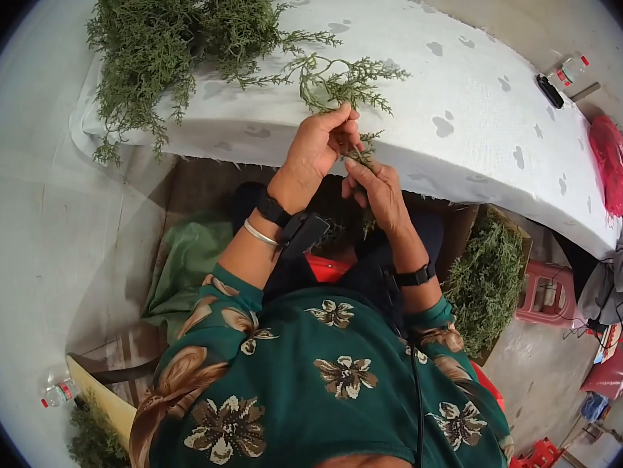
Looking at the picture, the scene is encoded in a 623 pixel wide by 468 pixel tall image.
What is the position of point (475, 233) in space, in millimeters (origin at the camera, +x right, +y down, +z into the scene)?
(493, -3, 596)

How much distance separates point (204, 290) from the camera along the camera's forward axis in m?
0.31

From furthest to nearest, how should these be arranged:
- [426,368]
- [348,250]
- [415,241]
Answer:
[348,250] → [415,241] → [426,368]

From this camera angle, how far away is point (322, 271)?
628mm

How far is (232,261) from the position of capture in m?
0.32

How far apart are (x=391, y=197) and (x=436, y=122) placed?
0.749 ft

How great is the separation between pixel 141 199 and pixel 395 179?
3.592 ft

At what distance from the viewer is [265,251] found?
12.62 inches

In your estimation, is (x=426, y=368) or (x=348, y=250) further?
(x=348, y=250)

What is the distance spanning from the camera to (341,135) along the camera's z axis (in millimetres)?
327

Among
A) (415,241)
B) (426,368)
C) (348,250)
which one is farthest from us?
(348,250)

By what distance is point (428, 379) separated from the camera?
21.5 centimetres

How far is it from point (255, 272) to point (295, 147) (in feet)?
0.58

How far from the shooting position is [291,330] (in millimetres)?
267

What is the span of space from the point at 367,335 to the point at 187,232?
0.76 meters

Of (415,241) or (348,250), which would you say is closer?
(415,241)

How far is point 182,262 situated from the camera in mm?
861

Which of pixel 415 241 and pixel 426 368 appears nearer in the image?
pixel 426 368

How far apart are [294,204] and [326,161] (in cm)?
7.0

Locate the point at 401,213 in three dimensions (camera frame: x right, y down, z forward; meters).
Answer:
(0.117, -0.027, 0.295)

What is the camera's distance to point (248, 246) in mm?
321

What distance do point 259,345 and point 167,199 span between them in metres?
1.22

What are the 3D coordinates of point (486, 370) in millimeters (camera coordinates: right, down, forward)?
(1199, 936, 1115)
